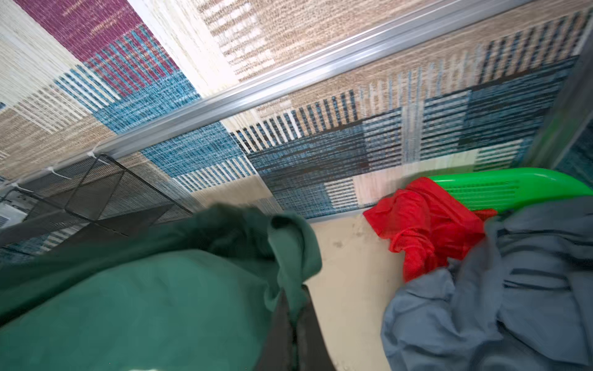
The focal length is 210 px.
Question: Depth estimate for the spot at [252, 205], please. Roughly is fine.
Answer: In this image, the depth of the spot at [252, 205] is roughly 60 centimetres.

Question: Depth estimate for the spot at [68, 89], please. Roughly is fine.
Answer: In this image, the depth of the spot at [68, 89] is roughly 35 centimetres.

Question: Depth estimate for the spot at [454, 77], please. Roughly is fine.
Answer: In this image, the depth of the spot at [454, 77] is roughly 33 centimetres.

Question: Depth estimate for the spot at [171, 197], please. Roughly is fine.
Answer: In this image, the depth of the spot at [171, 197] is roughly 59 centimetres.

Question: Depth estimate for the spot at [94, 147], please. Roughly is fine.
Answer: In this image, the depth of the spot at [94, 147] is roughly 42 centimetres.

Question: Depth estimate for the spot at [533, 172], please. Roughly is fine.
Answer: In this image, the depth of the spot at [533, 172] is roughly 37 centimetres.

